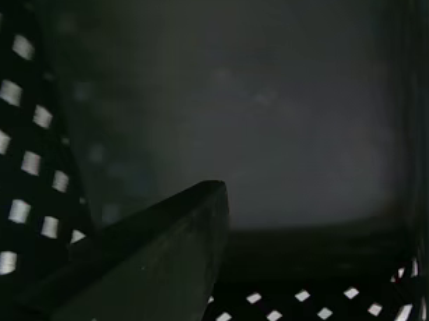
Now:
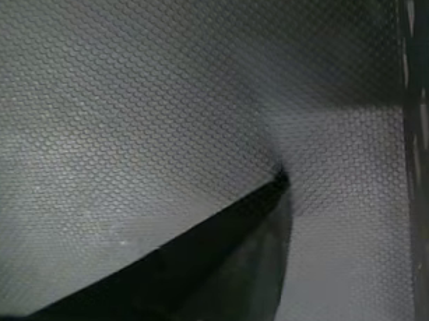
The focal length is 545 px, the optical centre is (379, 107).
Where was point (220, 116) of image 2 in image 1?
out of view
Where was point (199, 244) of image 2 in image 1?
on the gripper
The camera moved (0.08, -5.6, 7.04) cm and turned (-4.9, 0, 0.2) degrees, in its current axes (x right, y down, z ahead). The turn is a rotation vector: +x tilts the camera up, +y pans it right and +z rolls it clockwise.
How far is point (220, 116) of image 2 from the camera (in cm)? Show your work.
Match in image 1: out of view, so can't triangulate
Depth ≈ 10.4 cm
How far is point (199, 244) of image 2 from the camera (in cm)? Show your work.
Match in image 1: it moves with the camera, so can't triangulate
Depth ≈ 7.6 cm
